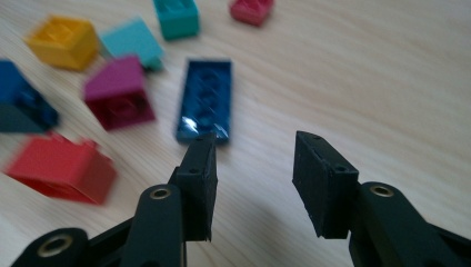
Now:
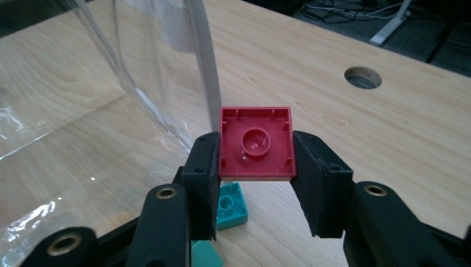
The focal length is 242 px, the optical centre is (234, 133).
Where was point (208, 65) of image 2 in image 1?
out of view
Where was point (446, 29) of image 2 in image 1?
out of view
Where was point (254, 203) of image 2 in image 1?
[210, 23]
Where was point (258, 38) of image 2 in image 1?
out of view
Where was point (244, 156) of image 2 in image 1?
moved
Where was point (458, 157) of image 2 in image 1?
out of view
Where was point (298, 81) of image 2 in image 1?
out of view
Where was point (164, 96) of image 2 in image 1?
out of view
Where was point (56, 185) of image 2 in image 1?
out of view
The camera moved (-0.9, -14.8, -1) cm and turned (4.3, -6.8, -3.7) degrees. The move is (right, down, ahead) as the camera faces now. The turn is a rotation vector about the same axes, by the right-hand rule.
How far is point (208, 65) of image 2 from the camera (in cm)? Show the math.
In image 1: out of view, so can't triangulate
Depth by eye: about 13.5 cm
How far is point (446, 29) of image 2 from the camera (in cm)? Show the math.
In image 1: out of view, so can't triangulate
Depth by eye: about 135.8 cm
